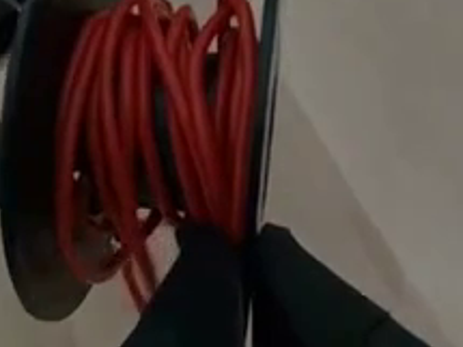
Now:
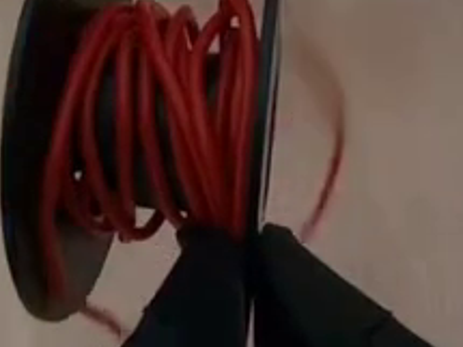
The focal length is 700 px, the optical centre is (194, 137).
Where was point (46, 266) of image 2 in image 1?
on the gripper
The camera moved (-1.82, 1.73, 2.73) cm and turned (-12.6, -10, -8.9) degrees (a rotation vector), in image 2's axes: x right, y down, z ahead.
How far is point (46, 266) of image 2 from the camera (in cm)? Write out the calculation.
Match in image 1: it moves with the camera, so can't triangulate
Estimated depth ≈ 11.2 cm
